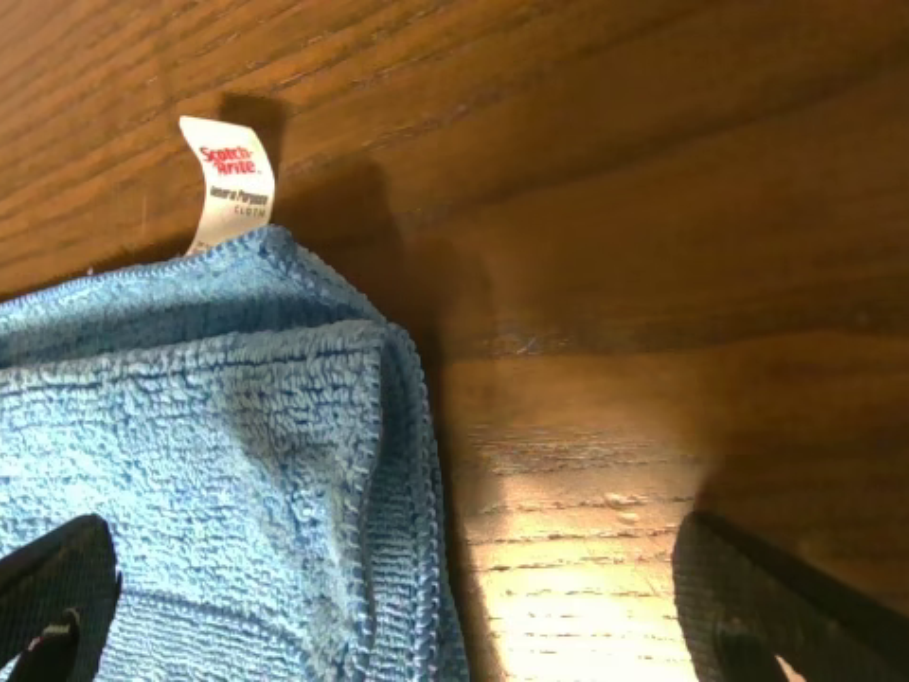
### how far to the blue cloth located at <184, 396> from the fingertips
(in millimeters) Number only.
51

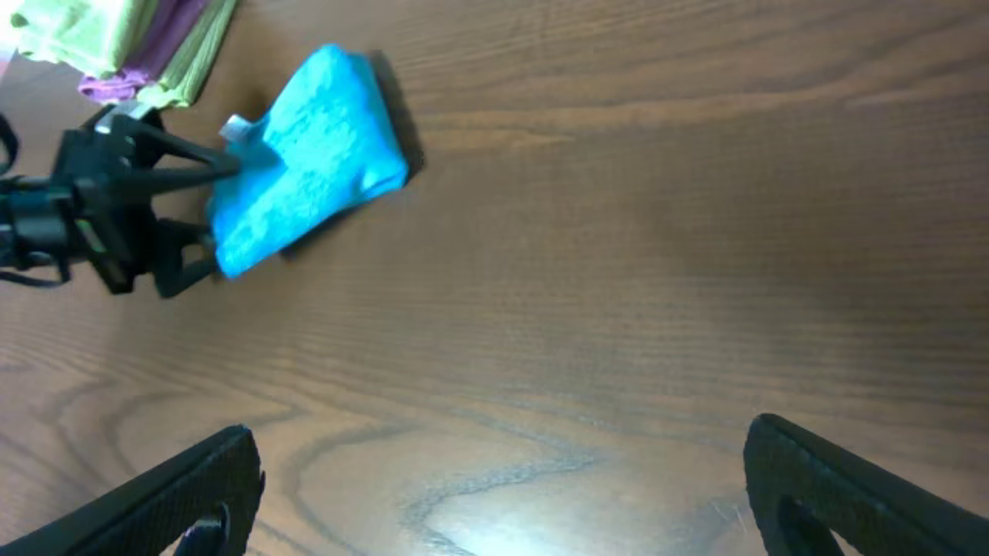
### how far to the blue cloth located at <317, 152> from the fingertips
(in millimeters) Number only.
303

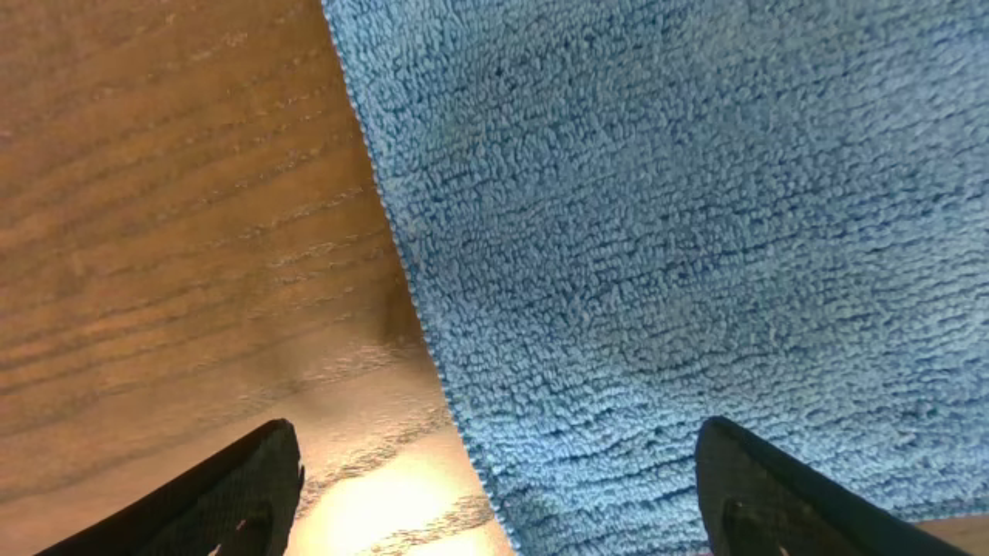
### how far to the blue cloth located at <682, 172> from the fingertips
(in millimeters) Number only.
73

